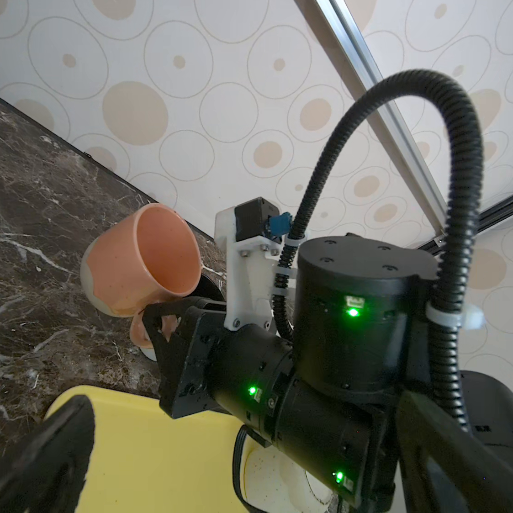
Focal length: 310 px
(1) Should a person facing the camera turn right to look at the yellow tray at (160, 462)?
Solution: Yes.
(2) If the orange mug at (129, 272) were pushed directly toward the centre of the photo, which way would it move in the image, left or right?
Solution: Right.
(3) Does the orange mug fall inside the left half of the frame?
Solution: Yes.
